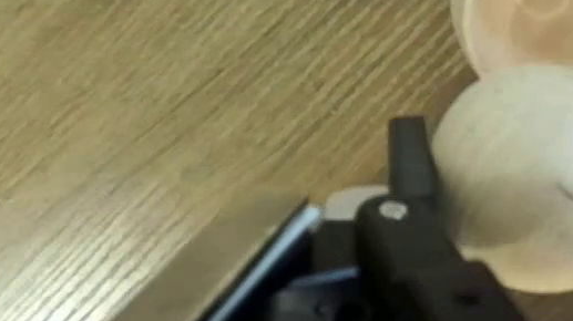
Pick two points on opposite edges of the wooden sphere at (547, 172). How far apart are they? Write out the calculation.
Actual size ≈ 4.2 cm
Edges: (526, 64), (572, 291)
Size in the image = √((572 - 526)² + (291 - 64)²) = 232 px
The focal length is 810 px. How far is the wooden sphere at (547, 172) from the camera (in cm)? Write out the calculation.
Depth = focal length · actual size / size in the image = 810 · 4.2 / 232 = 14.7 cm
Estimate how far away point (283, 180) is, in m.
0.254
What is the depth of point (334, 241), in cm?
12.4
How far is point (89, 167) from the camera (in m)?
0.251
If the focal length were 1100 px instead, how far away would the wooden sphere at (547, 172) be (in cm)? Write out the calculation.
Depth = focal length · actual size / size in the image = 1100 · 4.2 / 232 = 19.9 cm
